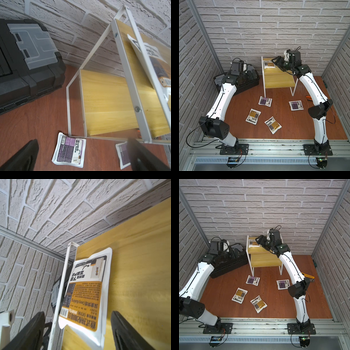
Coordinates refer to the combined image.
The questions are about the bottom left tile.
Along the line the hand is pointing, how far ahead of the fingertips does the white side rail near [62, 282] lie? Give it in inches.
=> 3.7
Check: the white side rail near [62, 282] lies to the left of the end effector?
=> Yes.
